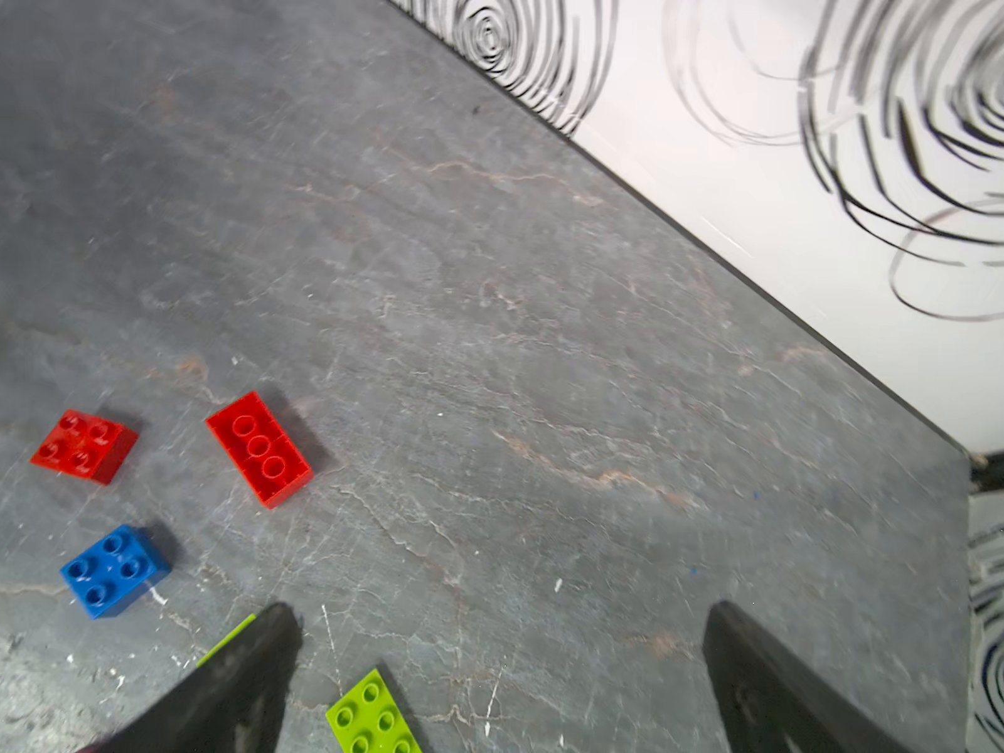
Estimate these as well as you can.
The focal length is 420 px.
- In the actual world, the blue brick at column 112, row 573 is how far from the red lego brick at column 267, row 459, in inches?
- approx. 3.5 inches
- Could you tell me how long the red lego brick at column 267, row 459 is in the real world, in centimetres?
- approx. 6.8 centimetres
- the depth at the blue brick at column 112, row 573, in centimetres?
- approx. 22.3 centimetres
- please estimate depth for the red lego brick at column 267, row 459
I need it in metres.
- approx. 0.262 metres
